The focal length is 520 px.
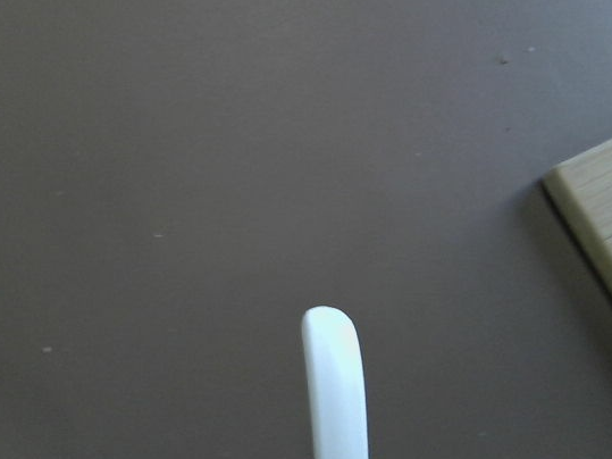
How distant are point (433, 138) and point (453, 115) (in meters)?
0.017

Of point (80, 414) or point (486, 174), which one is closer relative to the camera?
point (80, 414)

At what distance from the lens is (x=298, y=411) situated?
242 mm

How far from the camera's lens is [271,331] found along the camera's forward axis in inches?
9.82

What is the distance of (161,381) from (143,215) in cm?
8.0

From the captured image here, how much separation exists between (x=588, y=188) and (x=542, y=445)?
4.72 inches

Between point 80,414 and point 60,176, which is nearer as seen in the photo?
point 80,414

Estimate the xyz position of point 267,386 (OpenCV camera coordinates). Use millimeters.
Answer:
(-18, 73, 244)

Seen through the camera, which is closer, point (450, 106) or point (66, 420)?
point (66, 420)

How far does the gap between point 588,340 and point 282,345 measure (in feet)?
0.468

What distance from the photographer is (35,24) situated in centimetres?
28.2

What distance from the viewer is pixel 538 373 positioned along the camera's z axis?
0.246 meters

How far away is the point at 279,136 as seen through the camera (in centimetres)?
27.0

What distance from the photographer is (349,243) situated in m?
0.259

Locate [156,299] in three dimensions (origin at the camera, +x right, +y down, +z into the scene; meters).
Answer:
(-0.072, 0.034, 0.252)

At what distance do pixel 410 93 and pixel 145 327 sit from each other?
7.04 inches

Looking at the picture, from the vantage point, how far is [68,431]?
0.240 metres

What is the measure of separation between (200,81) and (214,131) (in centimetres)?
3.0

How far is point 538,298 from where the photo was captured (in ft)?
0.829

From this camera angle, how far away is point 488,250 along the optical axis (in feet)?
0.848

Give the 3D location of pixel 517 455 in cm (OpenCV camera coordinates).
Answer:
(9.4, 10.1, 23.8)
